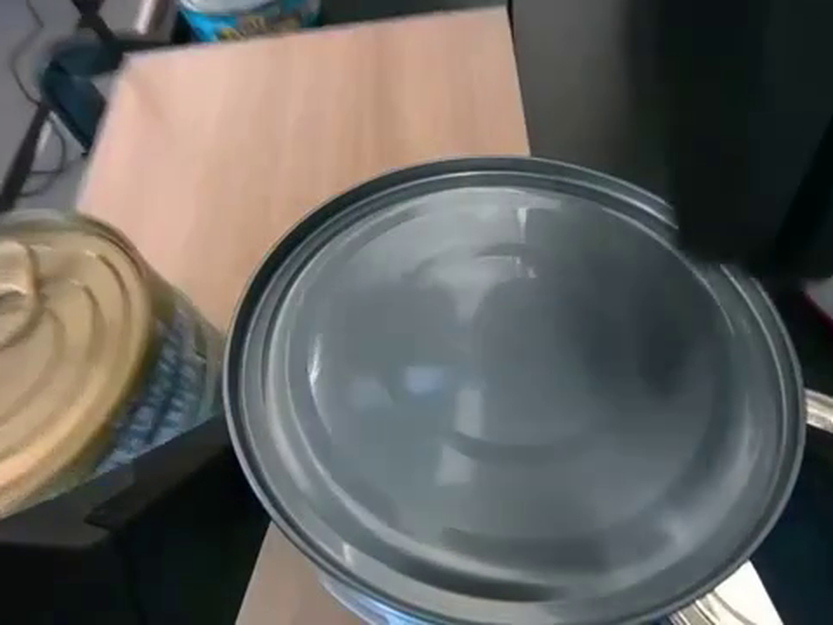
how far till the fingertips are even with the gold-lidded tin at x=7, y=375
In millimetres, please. Roughly 15 mm ahead of the tips.
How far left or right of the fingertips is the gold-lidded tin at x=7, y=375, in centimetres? Should be 10.8 cm to the left.
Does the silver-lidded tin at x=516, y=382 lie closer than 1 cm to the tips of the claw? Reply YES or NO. NO
